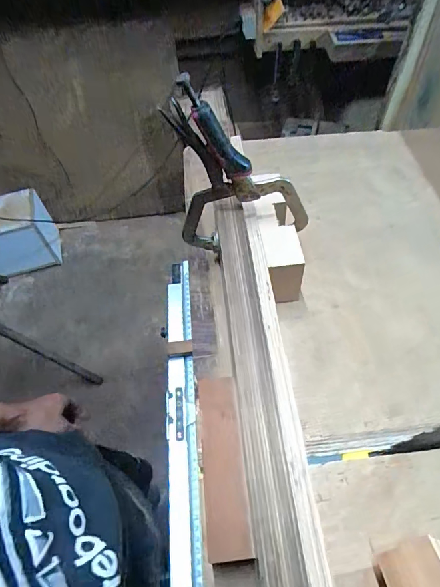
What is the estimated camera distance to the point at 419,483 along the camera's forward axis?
40.8 centimetres

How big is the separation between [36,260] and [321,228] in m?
1.488

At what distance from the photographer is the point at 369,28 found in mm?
1403

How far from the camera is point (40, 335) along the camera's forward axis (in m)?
1.768

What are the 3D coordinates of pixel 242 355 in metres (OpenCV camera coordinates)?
(0.023, 0.063, 0.393)

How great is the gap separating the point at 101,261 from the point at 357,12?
4.890ft

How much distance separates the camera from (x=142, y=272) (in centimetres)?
186.8

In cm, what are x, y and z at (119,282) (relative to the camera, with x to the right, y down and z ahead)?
(-48.2, -5.4, 187.0)

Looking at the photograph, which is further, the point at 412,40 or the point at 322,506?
the point at 412,40

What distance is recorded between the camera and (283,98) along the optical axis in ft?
5.856

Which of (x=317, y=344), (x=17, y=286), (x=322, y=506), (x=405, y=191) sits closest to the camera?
(x=322, y=506)

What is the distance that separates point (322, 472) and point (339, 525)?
1.97 inches

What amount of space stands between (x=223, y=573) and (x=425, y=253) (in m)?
0.477

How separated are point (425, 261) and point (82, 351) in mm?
1575

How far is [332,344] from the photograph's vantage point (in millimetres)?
491

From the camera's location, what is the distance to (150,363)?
1.716m

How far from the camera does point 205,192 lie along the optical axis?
491mm

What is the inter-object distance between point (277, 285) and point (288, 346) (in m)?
0.080

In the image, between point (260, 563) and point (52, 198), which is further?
point (52, 198)

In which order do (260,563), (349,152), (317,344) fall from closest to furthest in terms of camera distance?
1. (260,563)
2. (317,344)
3. (349,152)

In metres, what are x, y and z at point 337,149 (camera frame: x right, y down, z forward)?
(0.224, -0.274, 0.722)

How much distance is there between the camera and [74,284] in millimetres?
1835
